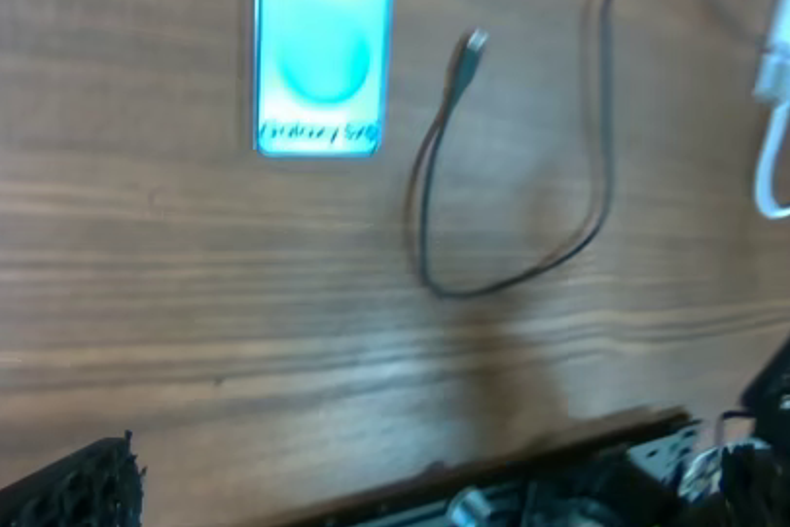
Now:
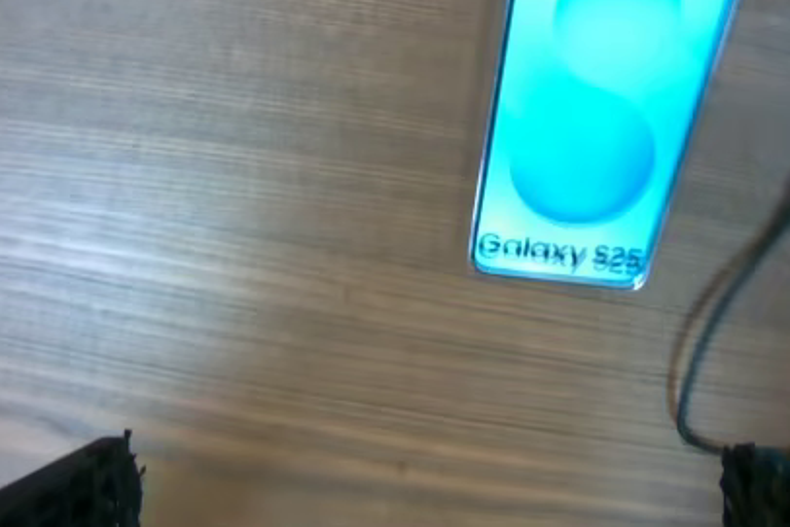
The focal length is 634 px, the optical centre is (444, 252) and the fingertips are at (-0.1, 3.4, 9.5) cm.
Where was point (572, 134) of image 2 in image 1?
[316, 35]
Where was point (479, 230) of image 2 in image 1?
[260, 119]
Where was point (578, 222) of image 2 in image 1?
[330, 104]
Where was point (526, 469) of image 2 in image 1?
[323, 353]
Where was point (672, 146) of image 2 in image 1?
[378, 43]
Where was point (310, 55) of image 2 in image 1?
out of view
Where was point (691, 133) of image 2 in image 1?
[388, 33]
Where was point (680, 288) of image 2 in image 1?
[401, 159]
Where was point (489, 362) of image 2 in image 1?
[279, 248]
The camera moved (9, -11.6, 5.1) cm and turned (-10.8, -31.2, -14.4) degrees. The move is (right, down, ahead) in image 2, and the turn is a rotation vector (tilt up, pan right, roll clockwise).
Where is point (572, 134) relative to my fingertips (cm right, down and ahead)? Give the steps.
In image 1: (316, 35)
Lens distortion: small
With the camera's turn undone = (316, 35) rotated by (10.8, 31.2, 14.4) degrees = (762, -114)
Disparity in y = -114 − 134 = -248 px
Pixels from centre = -114 − 252 = -366 px
Depth = (focal length × move down − pixels from centre × move ahead) / disparity = (634 × (-11.6) − (-366) × 5.1) / (-248) = (-7354.4 − (-1866.6)) / (-248) = -5487.8 / (-248) = 22.1 cm
Right of the camera = (x − centre x) × depth / focal length = (572 − 444) × 22.1 / 634 = 4.5 cm
Down from the camera = (y − centre y) × depth / focal length = (134 − 252) × 22.1 / 634 = -4.1 cm
Offset = (right, down, depth) − fingertips = (4.5, -4.1, 22.1) − (-0.1, 3.4, 9.5) = (4.6, -7.5, 12.6) cm
Between the fingers? no
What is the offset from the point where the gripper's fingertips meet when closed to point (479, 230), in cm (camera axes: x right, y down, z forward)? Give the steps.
In image 1: (260, 119)
Lens distortion: small
With the camera's turn undone = (260, 119) rotated by (10.8, 31.2, 14.4) degrees = (670, -16)
Disparity in y = -16 − 230 = -246 px
Pixels from centre = -16 − 252 = -268 px
Depth = (focal length × move down − pixels from centre × move ahead) / disparity = (634 × (-11.6) − (-268) × 5.1) / (-246) = (-7354.4 − (-1366.8)) / (-246) = -5987.6 / (-246) = 24.3 cm
Right of the camera = (x − centre x) × depth / focal length = (479 − 444) × 24.3 / 634 = 1.3 cm
Down from the camera = (y − centre y) × depth / focal length = (230 − 252) × 24.3 / 634 = -0.8 cm
Offset = (right, down, depth) − fingertips = (1.3, -0.8, 24.3) − (-0.1, 3.4, 9.5) = (1.4, -4.2, 14.8) cm
Between the fingers? no
